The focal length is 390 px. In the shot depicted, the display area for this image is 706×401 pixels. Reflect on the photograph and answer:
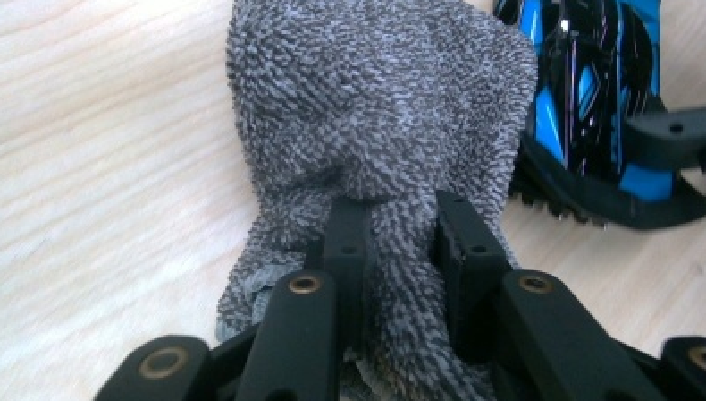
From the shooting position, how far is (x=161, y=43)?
137mm

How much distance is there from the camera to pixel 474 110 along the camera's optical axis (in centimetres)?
10.2

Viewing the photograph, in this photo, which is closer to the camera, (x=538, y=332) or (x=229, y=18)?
(x=538, y=332)

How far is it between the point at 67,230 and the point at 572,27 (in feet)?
0.580

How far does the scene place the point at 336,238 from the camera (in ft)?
0.247

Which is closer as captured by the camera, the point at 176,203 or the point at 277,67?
the point at 277,67

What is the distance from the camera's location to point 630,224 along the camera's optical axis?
0.374 feet

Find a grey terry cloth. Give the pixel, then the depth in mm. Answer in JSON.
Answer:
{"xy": [376, 119], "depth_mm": 86}

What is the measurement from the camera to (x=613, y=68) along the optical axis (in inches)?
5.11

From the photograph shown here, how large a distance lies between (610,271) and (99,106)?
0.190 metres

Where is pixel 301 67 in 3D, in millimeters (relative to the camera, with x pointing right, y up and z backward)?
(-12, 30, -87)

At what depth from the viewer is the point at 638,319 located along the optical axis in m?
0.141

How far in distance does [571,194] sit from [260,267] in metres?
0.091

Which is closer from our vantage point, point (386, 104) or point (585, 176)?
point (386, 104)

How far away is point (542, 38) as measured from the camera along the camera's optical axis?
138 millimetres

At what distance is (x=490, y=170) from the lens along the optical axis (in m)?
0.098

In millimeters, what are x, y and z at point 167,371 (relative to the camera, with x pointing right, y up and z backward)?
(-26, -24, -54)

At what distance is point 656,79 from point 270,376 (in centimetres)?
16.9
